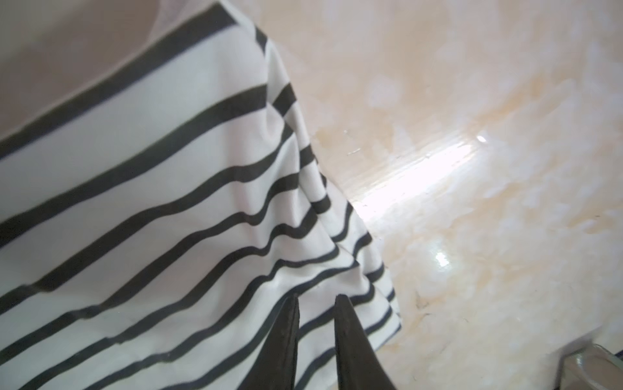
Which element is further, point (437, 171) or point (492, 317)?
point (492, 317)

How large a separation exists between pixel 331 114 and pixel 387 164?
0.039 meters

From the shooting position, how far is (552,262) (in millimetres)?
168

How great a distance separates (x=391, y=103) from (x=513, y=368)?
0.283 meters

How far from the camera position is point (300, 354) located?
0.397ft

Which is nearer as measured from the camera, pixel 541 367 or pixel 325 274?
pixel 325 274

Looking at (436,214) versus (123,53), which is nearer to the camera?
(123,53)

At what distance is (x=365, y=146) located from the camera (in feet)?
0.348

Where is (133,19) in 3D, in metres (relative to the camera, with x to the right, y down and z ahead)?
(-0.062, -0.054, 0.074)

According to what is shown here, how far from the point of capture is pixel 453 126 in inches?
4.40

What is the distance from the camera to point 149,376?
11.4 cm

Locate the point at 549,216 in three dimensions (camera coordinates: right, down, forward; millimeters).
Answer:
(163, 18, 149)

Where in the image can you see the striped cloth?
(152,202)

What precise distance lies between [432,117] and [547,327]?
237 millimetres

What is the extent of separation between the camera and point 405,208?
0.123 metres

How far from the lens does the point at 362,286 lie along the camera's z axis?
116 mm

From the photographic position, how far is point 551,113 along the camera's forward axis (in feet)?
0.396

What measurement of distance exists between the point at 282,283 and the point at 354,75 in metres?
0.098
